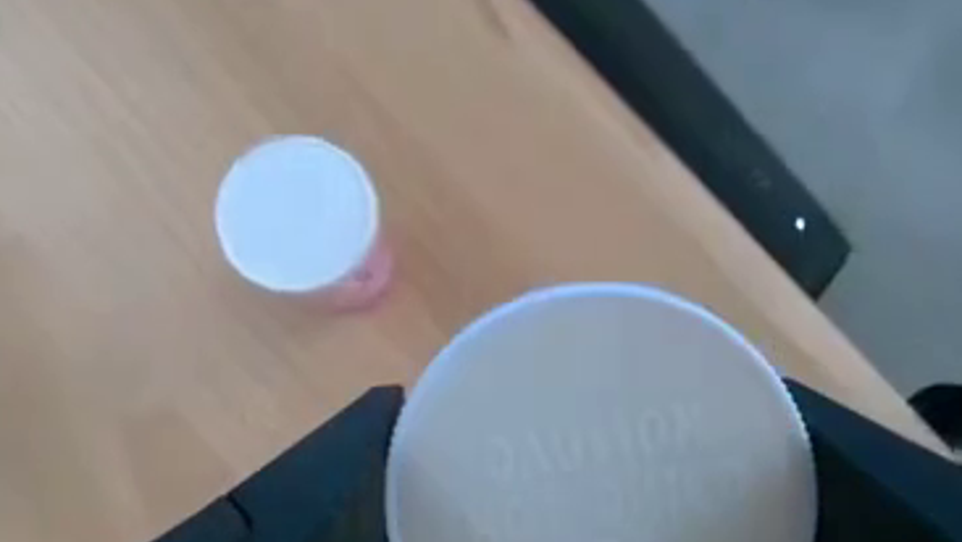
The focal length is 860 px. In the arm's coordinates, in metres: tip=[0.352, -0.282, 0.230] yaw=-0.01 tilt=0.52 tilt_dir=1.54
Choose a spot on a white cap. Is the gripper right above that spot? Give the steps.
White cap: at (603, 488)
Going straight down, the gripper lands at: (592, 417)
Error right in the picture ≈ -0.001 m
Error up in the picture ≈ -0.007 m
Picture right, in the arm's axes = (cos(yaw), sin(yaw)) = (cos(-0.01), sin(-0.01)) = (1.000, -0.010)
Picture up, in the arm's axes = (-sin(yaw), cos(yaw)) = (0.010, 1.000)
Move = error right × picture right + error up × picture up = -0.001 × (1.000, -0.010) + (-0.007) × (0.010, 1.000) = (-0.001, -0.007) m
Goal = tip + move = (0.352, -0.282) + (-0.001, -0.007) = (0.351, -0.289) m
Distance to move = √((-0.001)² + (-0.007)²) = 0.007 m
Lined up (within 0.02 m)? 0.007 < 0.02, so yes
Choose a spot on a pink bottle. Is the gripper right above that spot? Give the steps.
Pink bottle: at (298, 217)
Going straight down, the gripper lands at: (592, 417)
Error right in the picture ≈ -0.044 m
Error up in the picture ≈ 0.033 m
Picture right, in the arm's axes = (cos(yaw), sin(yaw)) = (cos(-0.01), sin(-0.01)) = (1.000, -0.010)
Picture up, in the arm's axes = (-sin(yaw), cos(yaw)) = (0.010, 1.000)
Move = error right × picture right + error up × picture up = -0.044 × (1.000, -0.010) + 0.033 × (0.010, 1.000) = (-0.044, 0.033) m
Goal = tip + move = (0.352, -0.282) + (-0.044, 0.033) = (0.308, -0.249) m
Distance to move = √((-0.044)² + 0.033²) = 0.055 m
Lined up (within 0.02 m)? 0.055 ≥ 0.02, so no
